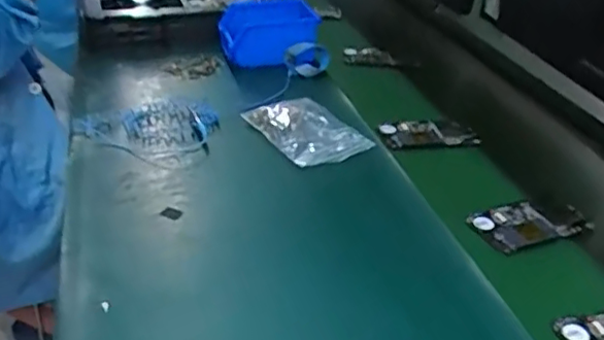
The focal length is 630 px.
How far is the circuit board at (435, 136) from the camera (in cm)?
80.9
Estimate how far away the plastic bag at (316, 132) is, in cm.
75.6
